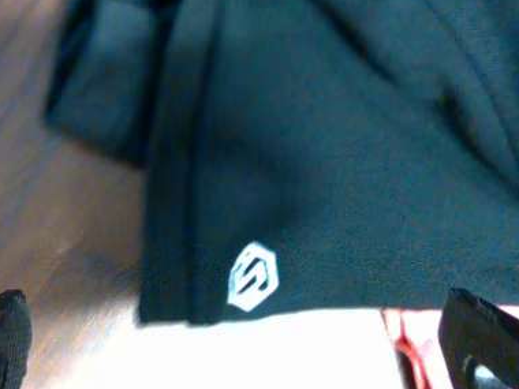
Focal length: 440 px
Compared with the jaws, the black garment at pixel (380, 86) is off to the right.
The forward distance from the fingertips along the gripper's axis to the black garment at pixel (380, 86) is 6.8 centimetres.
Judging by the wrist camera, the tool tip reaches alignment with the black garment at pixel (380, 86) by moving up.
